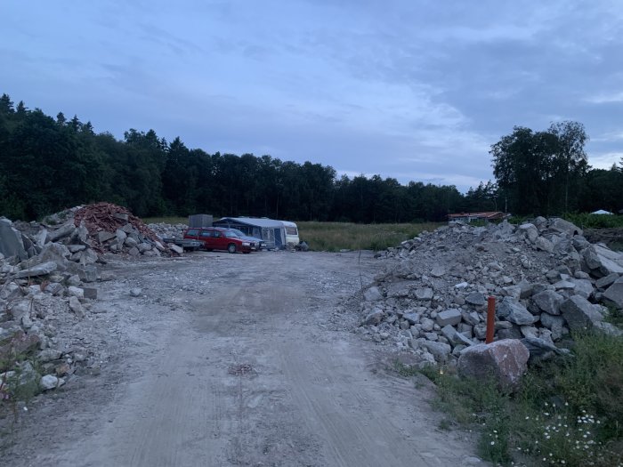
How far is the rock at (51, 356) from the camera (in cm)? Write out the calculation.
Endpoints: (37, 358), (61, 352)
Real size ≈ 36.8 cm
Size in pixels = sqrt((61 - 37)^2 + (358 - 352)^2) = 25 px
Focal length ≈ 510 px
Depth = focal length * real size / size in pixels = 510 * 36.8 / 25 = 750.7 cm
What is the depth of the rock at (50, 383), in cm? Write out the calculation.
Endpoints: (39, 385), (64, 380)
Real size ≈ 34.0 cm
Size in pixels = sqrt((64 - 39)^2 + (385 - 380)^2) = 25 px
Depth = focal length * real size / size in pixels = 510 * 34.0 / 25 = 693.6 cm
